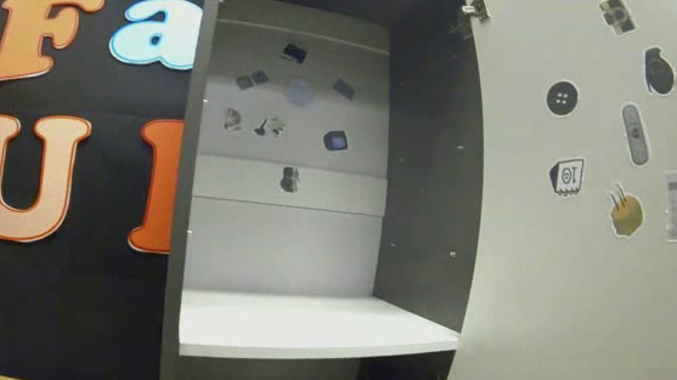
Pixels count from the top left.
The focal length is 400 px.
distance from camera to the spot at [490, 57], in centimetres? 47.6 centimeters
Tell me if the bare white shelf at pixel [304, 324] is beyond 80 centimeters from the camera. no
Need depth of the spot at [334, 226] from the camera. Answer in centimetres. 67.9 centimeters
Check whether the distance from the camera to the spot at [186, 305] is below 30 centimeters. no
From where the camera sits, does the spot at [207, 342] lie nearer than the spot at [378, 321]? yes
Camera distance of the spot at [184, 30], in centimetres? 78.6 centimeters
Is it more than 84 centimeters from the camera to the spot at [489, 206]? no
